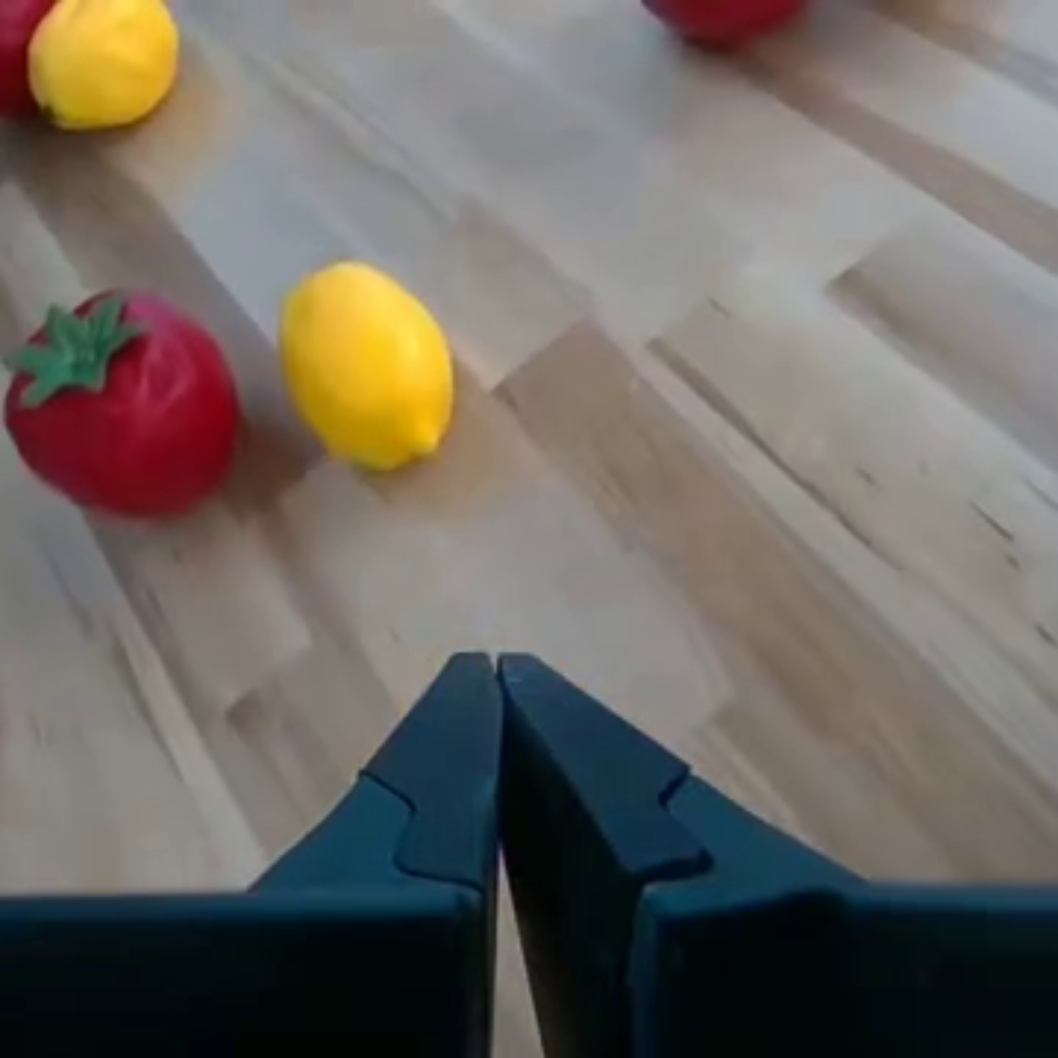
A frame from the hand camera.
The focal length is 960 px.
- Is the yellow fruit @ (362, 339) on the right-hand or left-hand side of the red fruit @ (121, 392) in this picture? Answer in JSON.
- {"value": "right"}
- Can you confirm whether the yellow fruit @ (362, 339) is wider than 3.9 inches? Answer in JSON.
- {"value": false}
- The red fruit @ (121, 392) wider than 2 inches? Answer in JSON.
- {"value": true}
